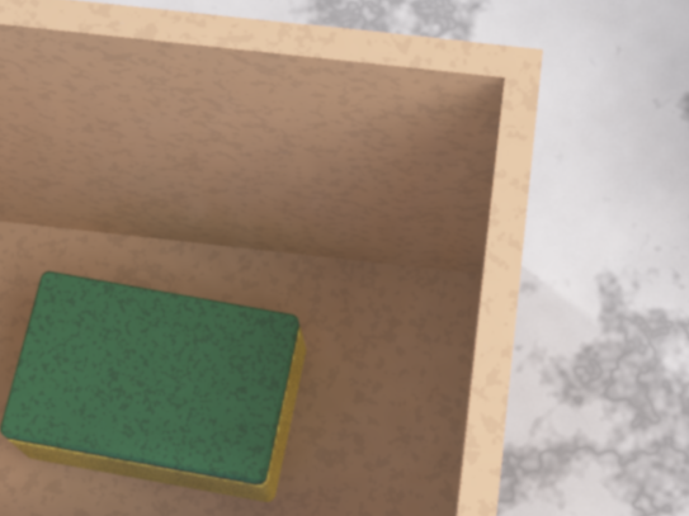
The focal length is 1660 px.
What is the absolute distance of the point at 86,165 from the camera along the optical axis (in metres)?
0.52

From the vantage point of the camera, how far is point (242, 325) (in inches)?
21.08

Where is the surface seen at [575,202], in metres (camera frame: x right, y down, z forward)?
(0.082, -0.020, 0.587)

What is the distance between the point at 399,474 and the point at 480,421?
169mm

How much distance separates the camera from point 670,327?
1.876 feet

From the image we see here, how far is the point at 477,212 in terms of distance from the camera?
517 millimetres

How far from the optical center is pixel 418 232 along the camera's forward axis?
0.54 metres

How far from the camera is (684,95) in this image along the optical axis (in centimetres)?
59.8

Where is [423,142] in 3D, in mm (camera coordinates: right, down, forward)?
(22, -33, 468)

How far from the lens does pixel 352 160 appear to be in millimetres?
489

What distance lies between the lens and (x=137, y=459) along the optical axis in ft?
1.72

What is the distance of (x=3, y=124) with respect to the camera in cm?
49.9

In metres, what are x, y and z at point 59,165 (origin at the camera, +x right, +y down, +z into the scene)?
(-0.090, -0.029, 0.527)
